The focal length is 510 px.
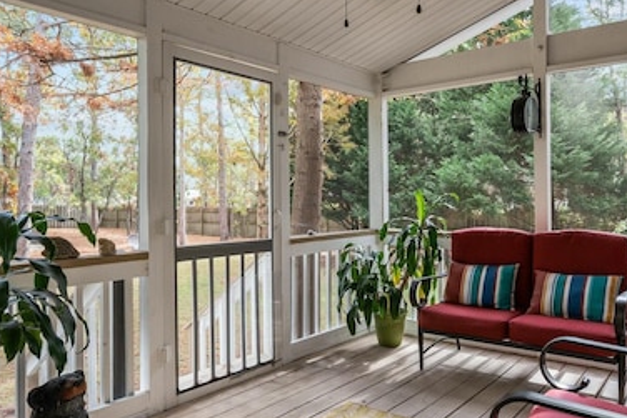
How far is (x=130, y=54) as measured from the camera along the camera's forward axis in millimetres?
4102

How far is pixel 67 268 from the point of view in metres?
2.92

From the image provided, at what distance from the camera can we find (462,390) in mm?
3460

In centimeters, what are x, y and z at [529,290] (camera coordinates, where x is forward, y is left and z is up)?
(379, -165, -62)

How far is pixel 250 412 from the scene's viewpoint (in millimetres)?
3272

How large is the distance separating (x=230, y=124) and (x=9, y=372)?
2294mm

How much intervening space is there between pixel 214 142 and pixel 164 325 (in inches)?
50.5

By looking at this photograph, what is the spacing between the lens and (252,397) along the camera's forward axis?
3.51 m

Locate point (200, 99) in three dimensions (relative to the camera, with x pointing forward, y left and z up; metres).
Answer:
(3.60, 0.78, 0.78)

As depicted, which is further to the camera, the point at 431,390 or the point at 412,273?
the point at 412,273

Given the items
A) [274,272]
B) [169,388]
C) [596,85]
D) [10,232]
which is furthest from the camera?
[596,85]

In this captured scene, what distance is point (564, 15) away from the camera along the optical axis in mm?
5093

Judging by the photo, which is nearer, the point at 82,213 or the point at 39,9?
the point at 39,9

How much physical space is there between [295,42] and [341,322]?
2.53 m

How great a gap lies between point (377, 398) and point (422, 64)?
9.55 feet

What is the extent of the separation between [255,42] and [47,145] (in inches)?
66.2

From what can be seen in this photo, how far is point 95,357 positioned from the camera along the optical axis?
321 cm

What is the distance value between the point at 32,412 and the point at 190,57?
2.22 metres

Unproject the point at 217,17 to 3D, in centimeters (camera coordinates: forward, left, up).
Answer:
(351, 66, 134)

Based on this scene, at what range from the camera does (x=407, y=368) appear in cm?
392

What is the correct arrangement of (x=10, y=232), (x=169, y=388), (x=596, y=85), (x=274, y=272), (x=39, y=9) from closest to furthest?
(x=10, y=232), (x=39, y=9), (x=169, y=388), (x=274, y=272), (x=596, y=85)

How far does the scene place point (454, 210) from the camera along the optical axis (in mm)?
7852

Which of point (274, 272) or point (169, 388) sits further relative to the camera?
point (274, 272)
